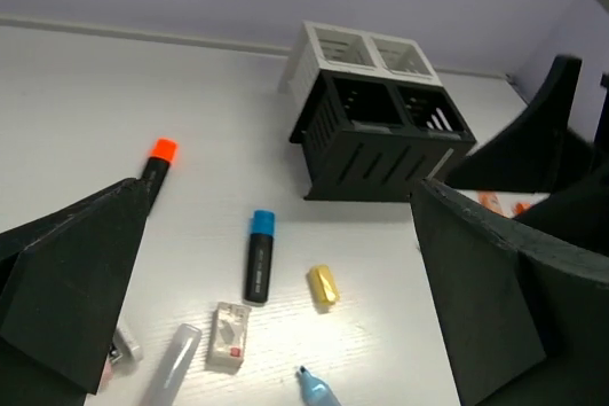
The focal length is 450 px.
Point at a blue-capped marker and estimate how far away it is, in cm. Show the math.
Location: (262, 225)
Edges: (255, 302), (264, 210)
Size in the image = √((264 - 255)² + (302 - 210)²) = 92 px
Actual size ≈ 10.3 cm
Depth = focal length × actual size / size in the image = 450 × 10.3 / 92 = 50.4 cm
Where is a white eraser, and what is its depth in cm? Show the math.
Location: (227, 349)
Edges: (212, 332), (245, 337)
Size in the image = √((245 - 212)² + (337 - 332)²) = 33 px
Actual size ≈ 3.0 cm
Depth = focal length × actual size / size in the image = 450 × 3.0 / 33 = 40.9 cm
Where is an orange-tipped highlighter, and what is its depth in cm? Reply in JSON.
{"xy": [160, 158], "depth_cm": 51.6}
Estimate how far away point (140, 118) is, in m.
0.569
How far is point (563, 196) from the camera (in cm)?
22.4
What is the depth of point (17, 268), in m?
0.082
